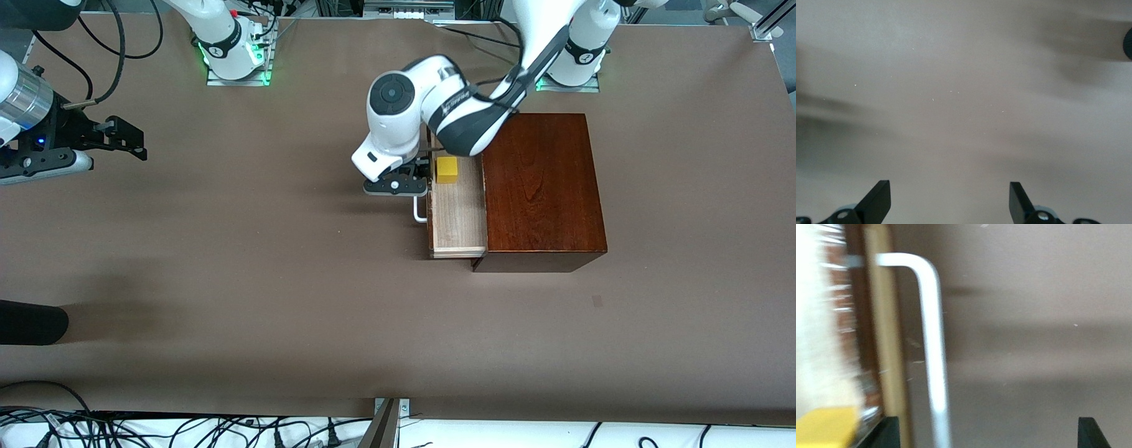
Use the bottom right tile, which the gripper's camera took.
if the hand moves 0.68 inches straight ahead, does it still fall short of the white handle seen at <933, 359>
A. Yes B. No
A.
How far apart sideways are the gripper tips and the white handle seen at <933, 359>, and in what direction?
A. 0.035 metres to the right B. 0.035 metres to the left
B.
